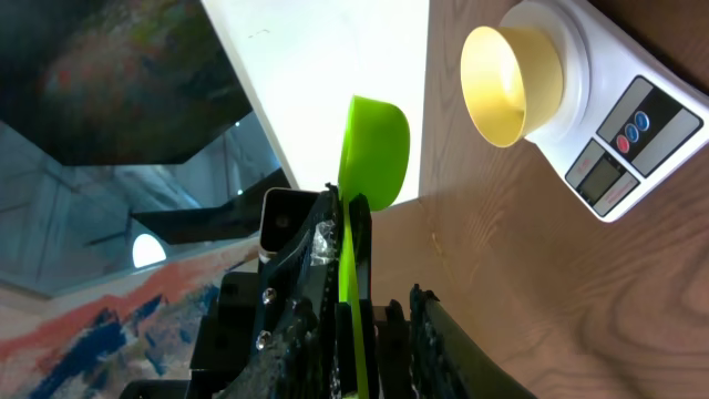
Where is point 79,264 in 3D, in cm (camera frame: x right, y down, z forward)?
(-138.6, 34.2, 181.5)

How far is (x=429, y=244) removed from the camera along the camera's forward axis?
1139mm

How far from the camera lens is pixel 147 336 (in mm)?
1066

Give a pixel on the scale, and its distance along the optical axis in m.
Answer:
(598, 111), 0.309 m

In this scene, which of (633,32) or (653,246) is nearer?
(633,32)

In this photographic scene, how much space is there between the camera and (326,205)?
4.64 inches

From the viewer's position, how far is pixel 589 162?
0.340m

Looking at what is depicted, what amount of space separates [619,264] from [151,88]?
45.08 inches

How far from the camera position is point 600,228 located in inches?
15.07

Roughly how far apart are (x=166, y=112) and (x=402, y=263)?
0.870m

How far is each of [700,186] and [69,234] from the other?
7.267ft

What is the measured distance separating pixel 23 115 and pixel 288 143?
2.675ft

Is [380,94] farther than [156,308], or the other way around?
[156,308]

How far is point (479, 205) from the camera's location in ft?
2.296

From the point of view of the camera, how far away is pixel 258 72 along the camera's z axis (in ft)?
2.188

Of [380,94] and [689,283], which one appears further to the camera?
[380,94]

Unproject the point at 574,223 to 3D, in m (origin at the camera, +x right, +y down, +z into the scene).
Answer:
(0.266, 0.031, 0.424)

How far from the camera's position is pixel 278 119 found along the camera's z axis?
0.772 m
